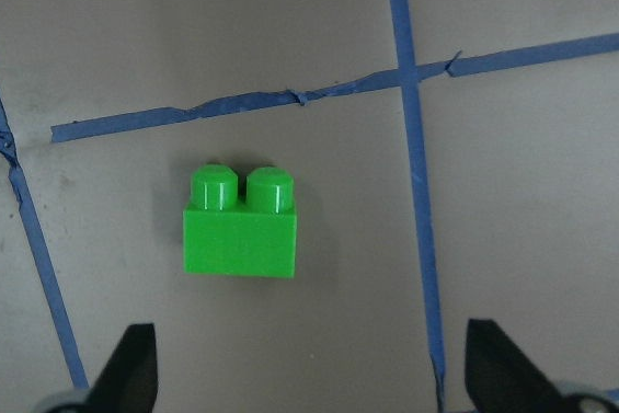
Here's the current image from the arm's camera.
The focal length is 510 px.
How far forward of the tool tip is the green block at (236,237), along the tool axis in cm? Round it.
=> Around 12 cm
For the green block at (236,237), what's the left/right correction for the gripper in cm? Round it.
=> 3 cm to the left
